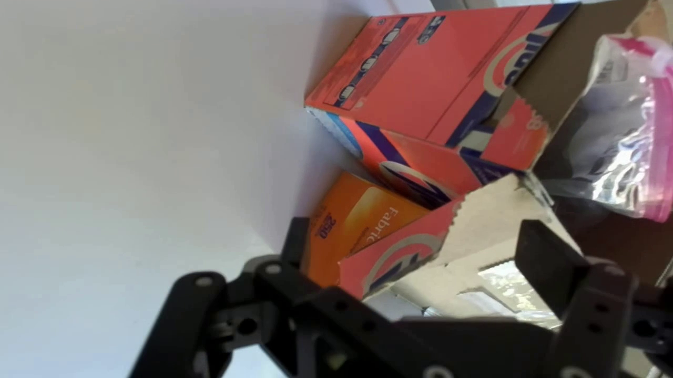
how far the orange fabric-sheet box at (357, 220) from the point at (107, 213)
In meters, please. Just the number. Answer: 0.186
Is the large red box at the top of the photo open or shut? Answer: The large red box is open at its right end.
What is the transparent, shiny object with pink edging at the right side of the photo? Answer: A clear plastic bag
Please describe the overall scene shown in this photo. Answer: Several red and orange cardboard boxes are grouped together beside a plain, pale surface. A clear plastic bag with pink edging lies at the right, and the black parts of a gripper extend into view along the bottom.
